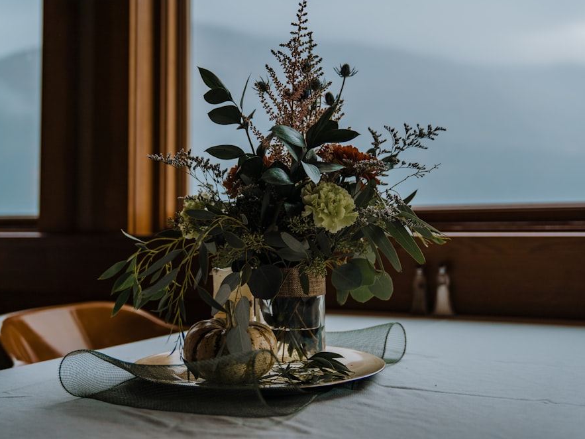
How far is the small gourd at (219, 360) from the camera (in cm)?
96.8
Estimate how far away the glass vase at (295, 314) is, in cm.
106.9
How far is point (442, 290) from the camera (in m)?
2.02
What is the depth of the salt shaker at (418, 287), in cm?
204.3
